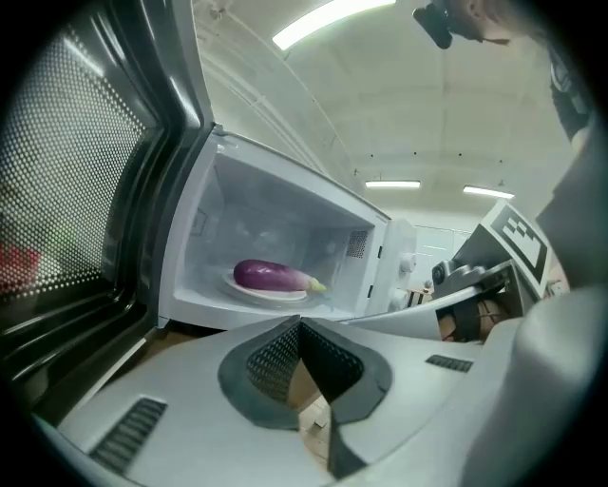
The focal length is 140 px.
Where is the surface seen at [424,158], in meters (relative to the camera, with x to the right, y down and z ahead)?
(2.844, -2.012, 2.514)

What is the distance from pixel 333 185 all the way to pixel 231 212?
29.7 cm

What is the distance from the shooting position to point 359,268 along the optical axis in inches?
10.25

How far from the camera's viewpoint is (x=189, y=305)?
130 mm

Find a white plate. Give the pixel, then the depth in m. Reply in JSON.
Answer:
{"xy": [254, 293], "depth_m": 0.180}

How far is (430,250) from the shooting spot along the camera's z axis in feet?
9.48

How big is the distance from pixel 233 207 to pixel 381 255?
0.39 m

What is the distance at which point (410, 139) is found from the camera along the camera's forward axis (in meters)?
2.26

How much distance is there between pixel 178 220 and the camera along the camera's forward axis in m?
0.12

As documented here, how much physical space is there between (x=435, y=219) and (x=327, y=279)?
14.185 ft

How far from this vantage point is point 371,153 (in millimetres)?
3027

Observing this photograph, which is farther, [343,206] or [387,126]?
[387,126]

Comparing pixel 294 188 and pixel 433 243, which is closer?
pixel 294 188

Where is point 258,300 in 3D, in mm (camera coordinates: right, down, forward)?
(-63, 79, 185)

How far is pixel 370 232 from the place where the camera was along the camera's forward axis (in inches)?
10.10

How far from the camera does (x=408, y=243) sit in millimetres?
254

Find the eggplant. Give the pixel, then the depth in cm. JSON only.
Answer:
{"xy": [270, 277], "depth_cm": 20.8}

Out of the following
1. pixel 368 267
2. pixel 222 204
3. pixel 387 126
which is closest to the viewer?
pixel 368 267

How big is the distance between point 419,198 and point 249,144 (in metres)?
4.88
